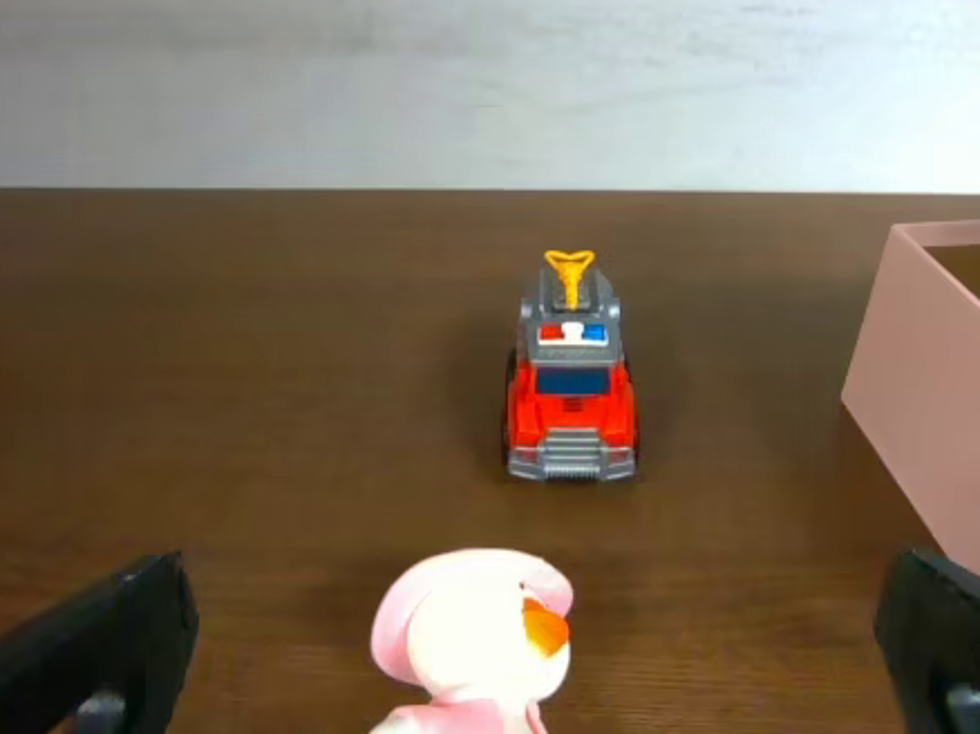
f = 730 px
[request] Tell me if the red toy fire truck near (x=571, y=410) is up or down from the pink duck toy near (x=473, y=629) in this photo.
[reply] up
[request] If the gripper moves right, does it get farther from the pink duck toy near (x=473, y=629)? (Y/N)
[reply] Y
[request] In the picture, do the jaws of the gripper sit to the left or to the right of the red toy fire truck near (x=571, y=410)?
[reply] left
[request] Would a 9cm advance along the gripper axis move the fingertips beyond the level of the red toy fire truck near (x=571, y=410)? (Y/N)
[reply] N
